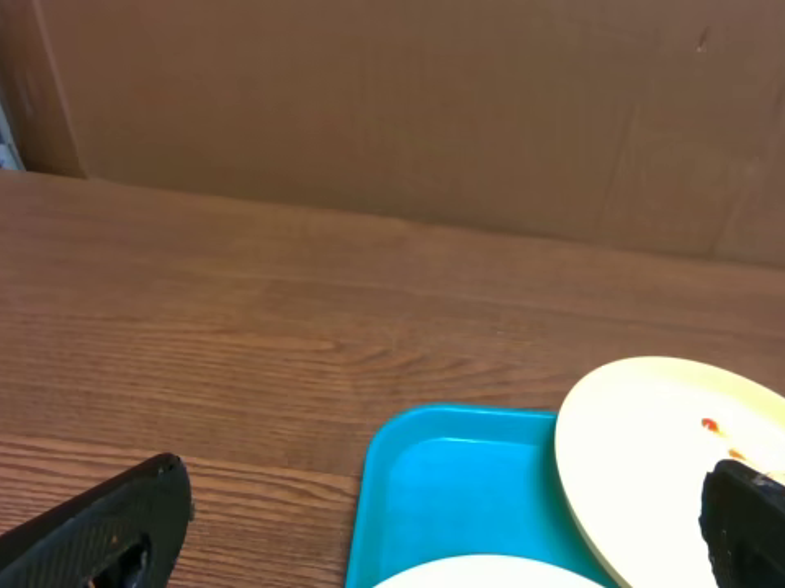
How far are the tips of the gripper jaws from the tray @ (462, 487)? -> 21.5 cm
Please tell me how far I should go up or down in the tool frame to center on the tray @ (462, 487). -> 15.5 cm down
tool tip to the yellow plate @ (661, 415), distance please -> 28.4 cm
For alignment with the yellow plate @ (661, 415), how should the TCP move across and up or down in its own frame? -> 13.8 cm right, 14.7 cm down
